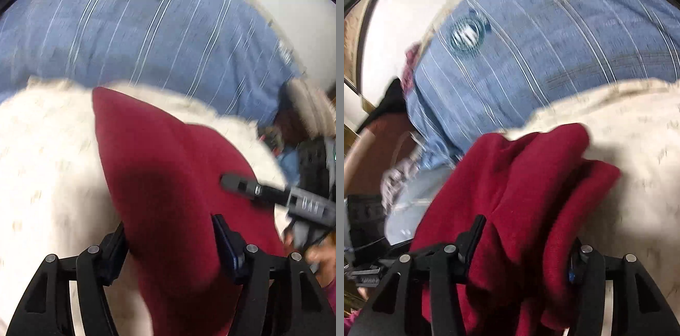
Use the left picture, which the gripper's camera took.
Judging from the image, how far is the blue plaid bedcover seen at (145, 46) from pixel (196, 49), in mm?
126 mm

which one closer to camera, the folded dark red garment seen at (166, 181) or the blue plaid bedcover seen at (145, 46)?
the folded dark red garment

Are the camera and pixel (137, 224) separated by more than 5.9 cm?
yes

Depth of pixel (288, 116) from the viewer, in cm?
51.4 cm

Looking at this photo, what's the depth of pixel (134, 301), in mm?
121 mm

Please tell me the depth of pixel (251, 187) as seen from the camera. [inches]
5.3 in

